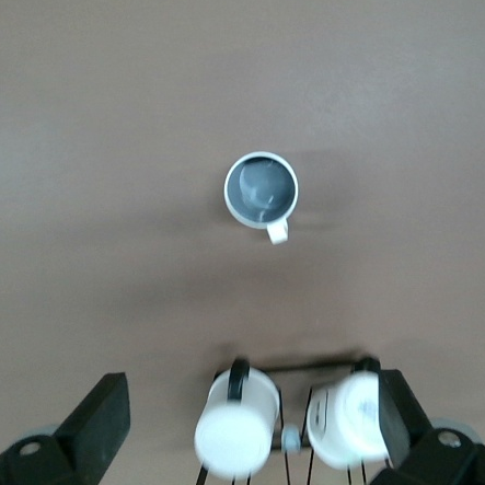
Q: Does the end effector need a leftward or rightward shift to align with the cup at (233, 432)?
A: Left
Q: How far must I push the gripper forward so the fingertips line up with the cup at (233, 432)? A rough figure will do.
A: 11 inches
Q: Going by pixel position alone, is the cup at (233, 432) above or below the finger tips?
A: Below
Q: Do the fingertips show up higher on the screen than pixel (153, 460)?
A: Yes
